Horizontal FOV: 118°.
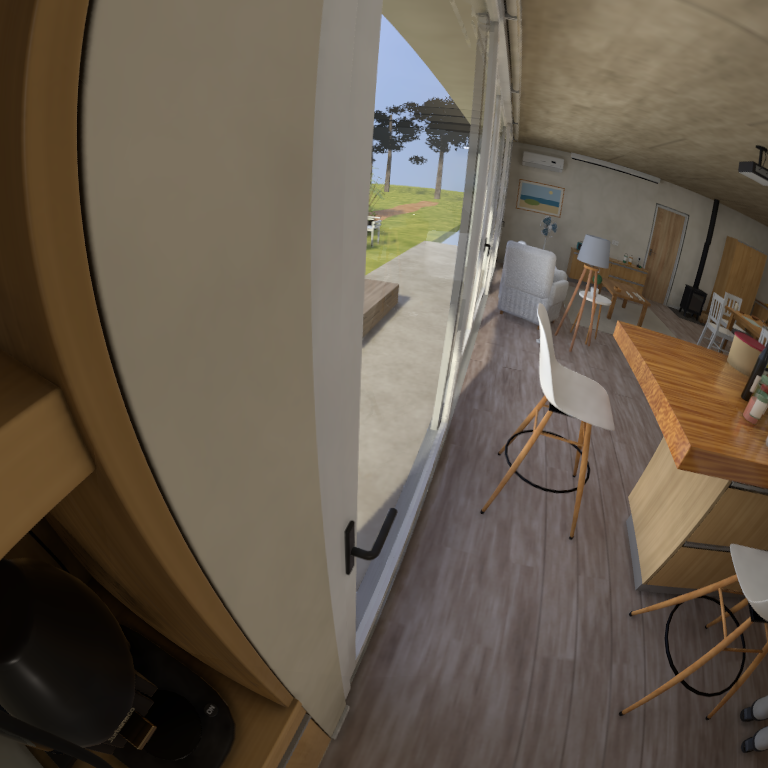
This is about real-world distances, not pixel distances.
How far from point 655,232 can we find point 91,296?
27.866 ft

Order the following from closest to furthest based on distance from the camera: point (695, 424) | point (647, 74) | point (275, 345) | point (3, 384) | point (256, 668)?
1. point (3, 384)
2. point (275, 345)
3. point (256, 668)
4. point (695, 424)
5. point (647, 74)

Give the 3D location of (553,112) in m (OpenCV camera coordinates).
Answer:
(1.884, -3.018, 3.069)

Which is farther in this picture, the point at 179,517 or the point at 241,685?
the point at 241,685

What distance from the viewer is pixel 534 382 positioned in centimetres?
301.5

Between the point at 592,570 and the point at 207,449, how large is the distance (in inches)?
76.34

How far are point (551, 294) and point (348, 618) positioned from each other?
3962 millimetres

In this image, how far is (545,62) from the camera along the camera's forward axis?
1.745 meters

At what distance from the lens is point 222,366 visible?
0.157 m

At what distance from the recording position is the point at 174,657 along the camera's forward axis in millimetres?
368

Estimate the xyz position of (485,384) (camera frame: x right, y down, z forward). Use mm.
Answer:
(819, 4, 2932)

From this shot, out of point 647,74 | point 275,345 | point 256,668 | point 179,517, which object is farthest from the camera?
point 647,74

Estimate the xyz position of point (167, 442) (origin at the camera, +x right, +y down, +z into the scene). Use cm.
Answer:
(-8.7, 2.4, 13.1)

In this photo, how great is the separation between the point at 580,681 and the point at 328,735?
992 mm

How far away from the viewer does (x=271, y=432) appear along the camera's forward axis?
0.214m

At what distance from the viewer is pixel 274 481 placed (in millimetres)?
229

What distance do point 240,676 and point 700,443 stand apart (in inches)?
49.93

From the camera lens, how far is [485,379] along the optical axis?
3.001 metres

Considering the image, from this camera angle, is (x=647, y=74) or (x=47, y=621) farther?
(x=647, y=74)

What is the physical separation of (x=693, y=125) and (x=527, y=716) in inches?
161.66

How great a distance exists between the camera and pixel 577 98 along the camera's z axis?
2347 millimetres

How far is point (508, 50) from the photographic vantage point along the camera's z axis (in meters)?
1.670

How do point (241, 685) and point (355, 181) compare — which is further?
point (241, 685)
